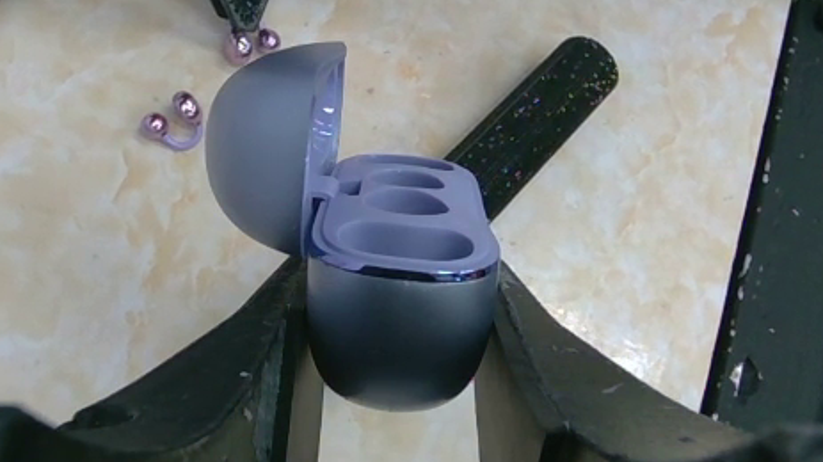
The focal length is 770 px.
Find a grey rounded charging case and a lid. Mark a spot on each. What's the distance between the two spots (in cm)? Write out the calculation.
Grey rounded charging case: at (375, 214), depth ≈ 11.1 cm
Lid: at (276, 107), depth ≈ 10.5 cm
Gap across the image ≈ 2.0 cm
Depth gap = 11.1 − 10.5 = 0.6 cm
Straight-line distance = √(gap across the image² + depth gap²) = √(2.0² + 0.6²) = 2.1 cm
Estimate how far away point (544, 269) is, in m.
0.40
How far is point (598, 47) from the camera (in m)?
0.41
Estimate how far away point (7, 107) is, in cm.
37.1
